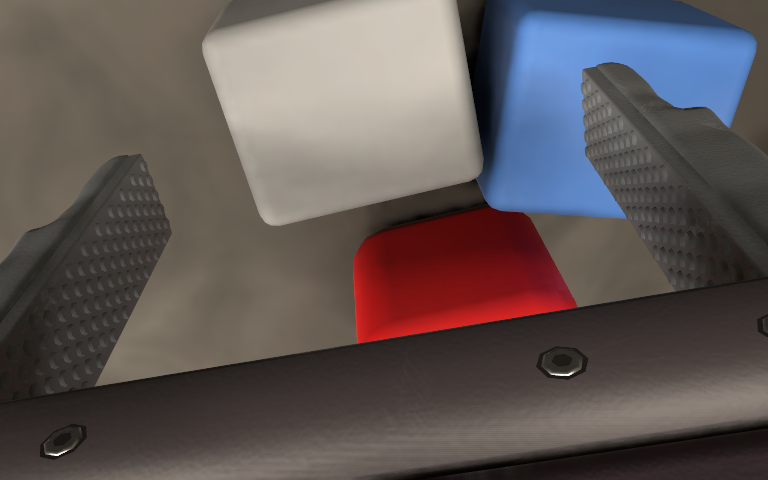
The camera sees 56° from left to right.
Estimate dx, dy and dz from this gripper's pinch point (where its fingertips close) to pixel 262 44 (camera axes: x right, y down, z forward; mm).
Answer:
(-30, -33, 19)

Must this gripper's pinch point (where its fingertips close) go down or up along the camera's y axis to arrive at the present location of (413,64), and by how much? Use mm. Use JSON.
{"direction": "up", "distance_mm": 29}

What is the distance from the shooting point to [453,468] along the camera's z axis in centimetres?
6.1

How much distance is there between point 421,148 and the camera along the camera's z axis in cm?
22.1

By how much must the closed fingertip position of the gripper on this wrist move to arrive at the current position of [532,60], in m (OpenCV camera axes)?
(0.048, -0.031, 0.026)

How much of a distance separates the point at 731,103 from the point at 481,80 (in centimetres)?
8.0

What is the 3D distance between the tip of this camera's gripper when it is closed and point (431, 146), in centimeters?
4.2

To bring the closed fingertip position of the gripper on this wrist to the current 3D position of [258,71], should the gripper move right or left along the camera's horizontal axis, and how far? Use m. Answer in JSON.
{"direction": "left", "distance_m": 0.031}

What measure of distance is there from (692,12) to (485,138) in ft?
0.26

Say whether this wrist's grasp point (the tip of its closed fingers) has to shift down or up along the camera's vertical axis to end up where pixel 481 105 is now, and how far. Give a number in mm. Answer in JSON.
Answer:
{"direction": "up", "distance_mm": 25}

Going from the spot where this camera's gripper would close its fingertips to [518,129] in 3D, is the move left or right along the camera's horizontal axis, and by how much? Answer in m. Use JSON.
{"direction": "right", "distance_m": 0.046}

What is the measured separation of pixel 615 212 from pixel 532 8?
72 mm

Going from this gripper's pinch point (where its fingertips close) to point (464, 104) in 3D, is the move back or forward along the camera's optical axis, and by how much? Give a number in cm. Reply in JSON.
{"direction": "forward", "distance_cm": 3.2}

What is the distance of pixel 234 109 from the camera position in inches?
8.35

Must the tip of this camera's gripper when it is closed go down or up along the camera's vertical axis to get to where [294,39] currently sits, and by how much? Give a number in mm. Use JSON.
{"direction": "up", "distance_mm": 35}

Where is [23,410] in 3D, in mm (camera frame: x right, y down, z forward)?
(-39, 19, 79)

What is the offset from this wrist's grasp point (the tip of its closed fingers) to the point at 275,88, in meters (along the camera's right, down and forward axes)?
(-0.027, -0.022, 0.025)

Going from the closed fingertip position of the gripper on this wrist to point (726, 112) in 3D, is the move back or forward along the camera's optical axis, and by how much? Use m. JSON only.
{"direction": "forward", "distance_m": 0.038}

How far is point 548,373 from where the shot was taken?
6.8 cm

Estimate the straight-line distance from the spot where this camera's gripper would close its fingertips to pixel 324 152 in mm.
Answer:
38
